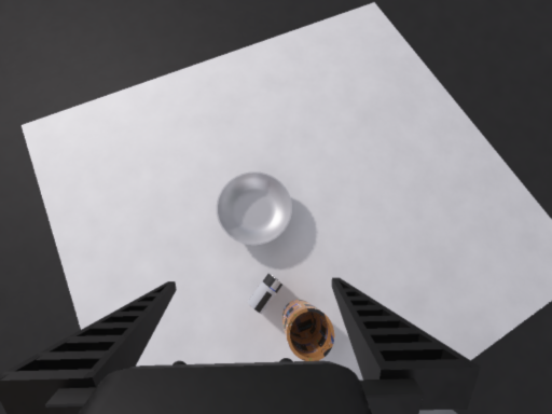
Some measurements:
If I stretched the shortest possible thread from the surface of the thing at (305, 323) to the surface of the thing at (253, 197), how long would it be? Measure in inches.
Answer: 4
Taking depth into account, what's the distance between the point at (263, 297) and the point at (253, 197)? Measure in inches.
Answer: 7
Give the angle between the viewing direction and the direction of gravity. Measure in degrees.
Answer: 15
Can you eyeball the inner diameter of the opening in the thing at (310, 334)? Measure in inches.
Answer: 2
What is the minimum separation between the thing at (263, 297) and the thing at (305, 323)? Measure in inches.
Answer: 1
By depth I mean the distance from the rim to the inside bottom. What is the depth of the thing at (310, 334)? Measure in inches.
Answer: 4
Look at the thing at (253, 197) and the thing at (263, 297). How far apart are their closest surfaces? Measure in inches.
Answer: 2
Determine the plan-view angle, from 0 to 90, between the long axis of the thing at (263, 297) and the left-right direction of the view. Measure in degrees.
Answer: 53
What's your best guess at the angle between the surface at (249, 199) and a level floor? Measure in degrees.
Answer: 1
